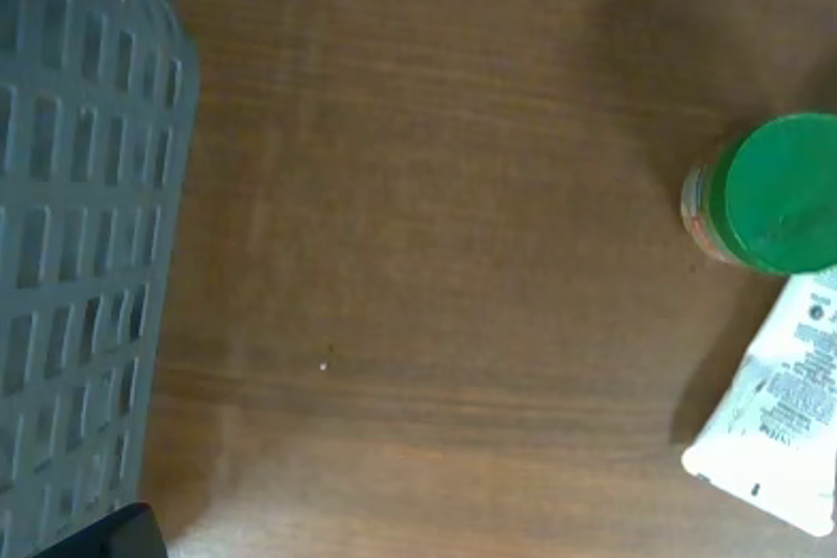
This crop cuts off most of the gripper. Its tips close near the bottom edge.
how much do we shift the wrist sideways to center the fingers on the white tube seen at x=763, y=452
126 millimetres to the right
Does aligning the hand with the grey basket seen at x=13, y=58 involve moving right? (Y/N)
N
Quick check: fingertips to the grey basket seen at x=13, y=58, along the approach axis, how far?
roughly 151 millimetres
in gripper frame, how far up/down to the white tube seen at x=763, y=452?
151 millimetres down
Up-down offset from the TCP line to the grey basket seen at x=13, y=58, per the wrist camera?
44 millimetres up
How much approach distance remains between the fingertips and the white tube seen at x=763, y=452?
roughly 206 millimetres
